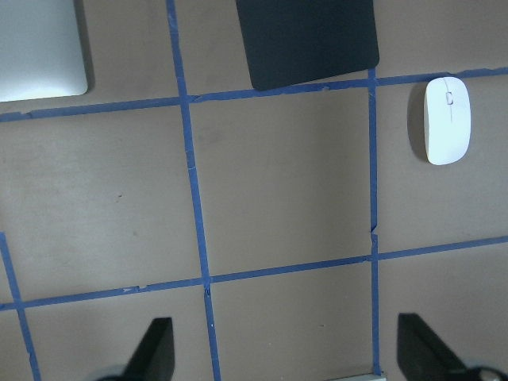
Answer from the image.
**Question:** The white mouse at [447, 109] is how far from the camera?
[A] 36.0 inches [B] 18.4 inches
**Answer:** B

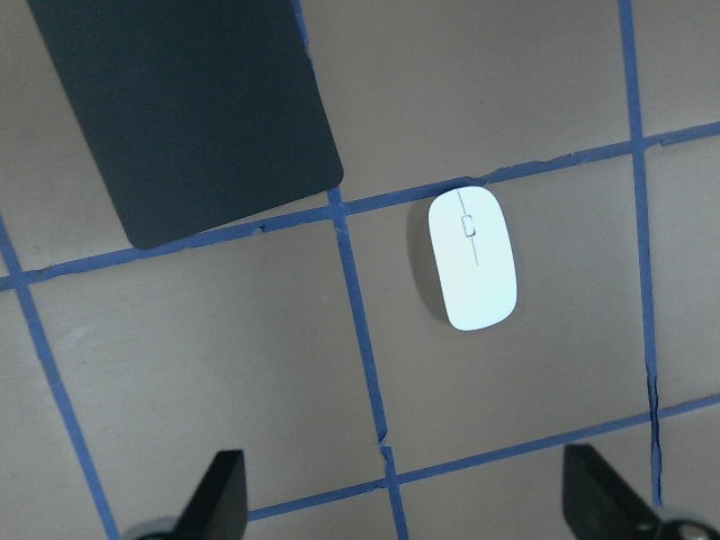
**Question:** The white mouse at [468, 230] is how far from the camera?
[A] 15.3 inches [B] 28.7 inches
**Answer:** A

